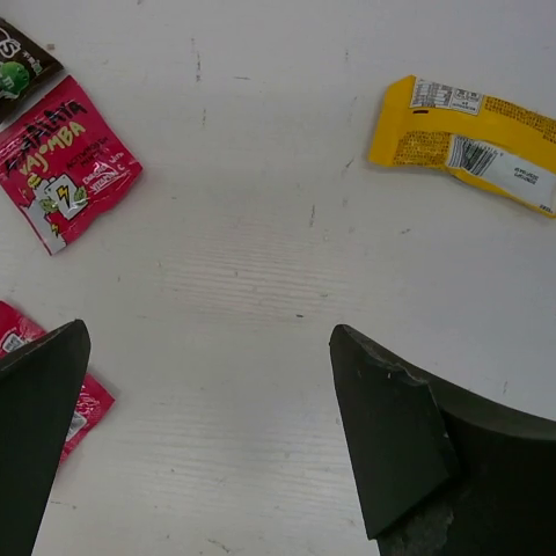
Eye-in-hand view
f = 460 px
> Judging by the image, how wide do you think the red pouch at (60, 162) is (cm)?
Approximately 8 centimeters.
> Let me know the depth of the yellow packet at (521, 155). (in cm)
Its depth is about 28 centimeters.
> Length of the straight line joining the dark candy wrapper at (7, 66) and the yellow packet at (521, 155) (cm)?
The distance is about 35 centimeters.
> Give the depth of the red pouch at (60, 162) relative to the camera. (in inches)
About 12 inches.
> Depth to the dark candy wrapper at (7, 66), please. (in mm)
Estimated at 313 millimeters.
